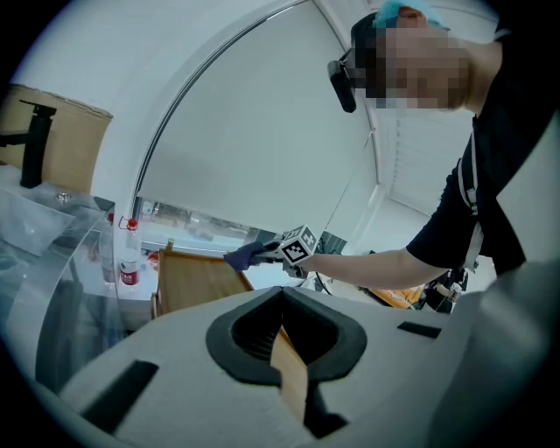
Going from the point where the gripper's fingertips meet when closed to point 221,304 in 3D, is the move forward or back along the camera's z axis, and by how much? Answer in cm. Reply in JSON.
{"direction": "back", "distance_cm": 3.5}

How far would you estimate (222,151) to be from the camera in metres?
0.556

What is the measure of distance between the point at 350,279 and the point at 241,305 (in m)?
0.343

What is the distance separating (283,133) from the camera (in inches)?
28.18

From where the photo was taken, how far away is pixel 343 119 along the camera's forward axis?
1.017 meters

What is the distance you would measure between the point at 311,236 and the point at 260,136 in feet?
2.005

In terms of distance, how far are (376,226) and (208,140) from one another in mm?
4095

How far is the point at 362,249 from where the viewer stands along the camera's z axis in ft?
10.706

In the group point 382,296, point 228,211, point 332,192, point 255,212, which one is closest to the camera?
point 228,211

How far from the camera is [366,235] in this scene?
10.808ft

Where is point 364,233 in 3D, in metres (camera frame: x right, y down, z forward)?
(2.083, 0.287, 2.915)

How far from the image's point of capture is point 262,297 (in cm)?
8.9

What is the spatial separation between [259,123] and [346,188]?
1.439 metres

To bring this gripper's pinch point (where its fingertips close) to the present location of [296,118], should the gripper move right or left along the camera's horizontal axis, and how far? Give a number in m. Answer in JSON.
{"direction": "right", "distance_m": 0.100}

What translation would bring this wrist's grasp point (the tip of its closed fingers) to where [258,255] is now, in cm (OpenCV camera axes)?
(-7.2, 5.0, 28.9)

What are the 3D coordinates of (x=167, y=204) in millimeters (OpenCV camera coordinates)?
(-498, -77, 485)

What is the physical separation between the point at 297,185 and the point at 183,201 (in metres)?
0.774

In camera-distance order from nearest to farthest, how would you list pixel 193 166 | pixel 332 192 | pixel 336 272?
pixel 336 272 → pixel 193 166 → pixel 332 192

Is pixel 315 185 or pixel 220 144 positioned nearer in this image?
pixel 220 144

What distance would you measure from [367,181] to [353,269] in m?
2.612

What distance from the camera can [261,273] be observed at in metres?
1.055

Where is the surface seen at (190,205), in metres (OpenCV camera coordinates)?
(-0.423, -0.078, 0.559)

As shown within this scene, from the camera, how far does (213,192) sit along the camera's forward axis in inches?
24.20

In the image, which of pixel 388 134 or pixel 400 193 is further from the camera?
pixel 400 193

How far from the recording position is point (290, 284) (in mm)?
1168

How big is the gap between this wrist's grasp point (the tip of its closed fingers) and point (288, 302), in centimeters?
2.0

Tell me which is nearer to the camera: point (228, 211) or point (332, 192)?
point (228, 211)
